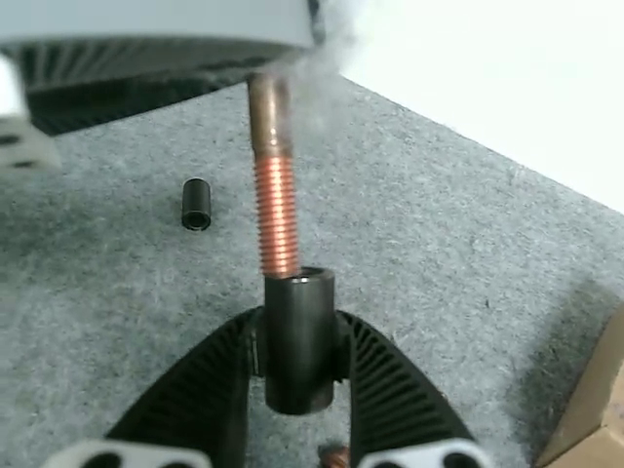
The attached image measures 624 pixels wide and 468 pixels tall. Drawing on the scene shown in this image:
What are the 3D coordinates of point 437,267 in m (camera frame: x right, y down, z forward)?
(0.076, 0.022, 0.296)

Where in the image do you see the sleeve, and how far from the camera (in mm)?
(300, 352), 113 mm

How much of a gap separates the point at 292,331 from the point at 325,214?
0.207 meters

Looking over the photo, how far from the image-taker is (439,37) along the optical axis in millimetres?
429

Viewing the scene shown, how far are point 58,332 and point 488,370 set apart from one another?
0.723 feet

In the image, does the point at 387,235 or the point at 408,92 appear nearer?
the point at 387,235

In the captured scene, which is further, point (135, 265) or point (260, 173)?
point (135, 265)

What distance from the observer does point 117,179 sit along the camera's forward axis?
30.0cm

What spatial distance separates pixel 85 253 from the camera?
24.8cm

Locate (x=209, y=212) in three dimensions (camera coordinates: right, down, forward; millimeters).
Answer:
(-73, -14, 279)

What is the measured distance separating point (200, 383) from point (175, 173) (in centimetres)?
25.0

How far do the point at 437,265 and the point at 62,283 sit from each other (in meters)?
0.223

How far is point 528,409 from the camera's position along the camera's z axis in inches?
8.99

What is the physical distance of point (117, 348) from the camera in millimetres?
210

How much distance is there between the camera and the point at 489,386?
23.4cm

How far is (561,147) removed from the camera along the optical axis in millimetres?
407

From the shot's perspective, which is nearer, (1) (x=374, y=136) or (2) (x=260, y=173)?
(2) (x=260, y=173)

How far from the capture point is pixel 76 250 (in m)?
0.249

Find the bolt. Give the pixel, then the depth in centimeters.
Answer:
(272, 195), 10.9 centimeters
